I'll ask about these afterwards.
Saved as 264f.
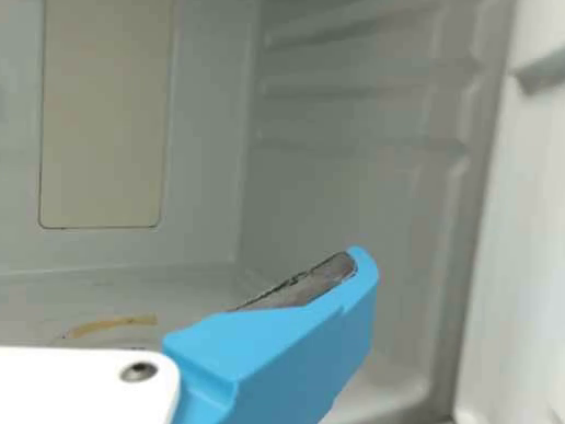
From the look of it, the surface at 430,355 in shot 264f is 28.9 cm from the camera.
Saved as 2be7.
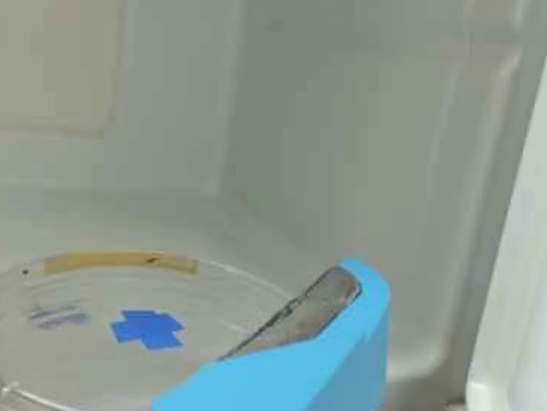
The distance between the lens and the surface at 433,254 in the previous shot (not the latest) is 28.8 cm.
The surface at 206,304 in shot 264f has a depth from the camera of 43.6 cm.
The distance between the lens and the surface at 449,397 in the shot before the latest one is 28.9 cm.
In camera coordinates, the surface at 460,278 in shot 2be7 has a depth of 28.3 cm.
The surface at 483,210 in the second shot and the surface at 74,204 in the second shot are 29.6 cm apart.
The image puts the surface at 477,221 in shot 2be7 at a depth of 27.6 cm.
